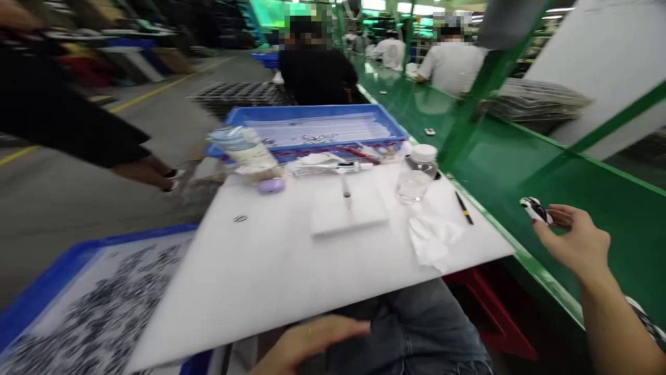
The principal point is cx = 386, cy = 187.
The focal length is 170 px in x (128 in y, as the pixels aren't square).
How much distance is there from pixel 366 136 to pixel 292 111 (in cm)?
34.5

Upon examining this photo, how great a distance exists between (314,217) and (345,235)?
80 mm

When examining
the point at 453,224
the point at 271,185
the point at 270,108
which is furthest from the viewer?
the point at 270,108

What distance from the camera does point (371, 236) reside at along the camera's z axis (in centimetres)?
31.3

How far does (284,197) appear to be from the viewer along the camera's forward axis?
0.38m

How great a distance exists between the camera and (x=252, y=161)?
1.224ft

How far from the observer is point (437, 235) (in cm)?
33.1

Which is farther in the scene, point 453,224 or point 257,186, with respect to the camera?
point 257,186

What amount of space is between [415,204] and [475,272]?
16.58 inches

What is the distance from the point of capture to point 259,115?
0.65 meters

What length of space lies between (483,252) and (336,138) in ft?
2.05

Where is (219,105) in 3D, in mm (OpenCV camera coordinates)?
(-986, -641, 975)

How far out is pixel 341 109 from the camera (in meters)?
0.72

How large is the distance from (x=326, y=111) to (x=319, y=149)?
1.198 feet

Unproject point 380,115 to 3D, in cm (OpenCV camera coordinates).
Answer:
(-2.7, -41.2, 71.1)

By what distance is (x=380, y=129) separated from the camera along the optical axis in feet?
2.26

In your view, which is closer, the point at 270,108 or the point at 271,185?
the point at 271,185

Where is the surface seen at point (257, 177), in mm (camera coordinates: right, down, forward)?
(-306, -32, 390)

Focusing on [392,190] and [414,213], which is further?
[392,190]

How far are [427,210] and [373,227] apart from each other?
13.6 centimetres

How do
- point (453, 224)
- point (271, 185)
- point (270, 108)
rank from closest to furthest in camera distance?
point (453, 224) → point (271, 185) → point (270, 108)

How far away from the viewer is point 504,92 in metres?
0.80

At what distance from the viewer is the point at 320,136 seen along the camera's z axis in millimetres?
620
